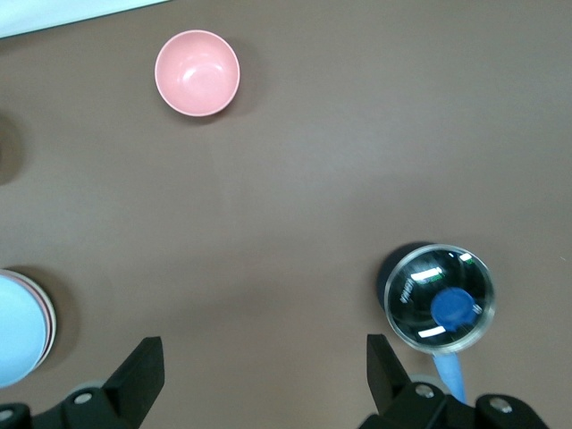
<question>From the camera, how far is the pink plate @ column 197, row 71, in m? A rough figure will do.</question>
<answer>Its depth is about 0.60 m.</answer>
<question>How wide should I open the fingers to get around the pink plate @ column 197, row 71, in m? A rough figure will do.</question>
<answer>It measures about 0.14 m.</answer>
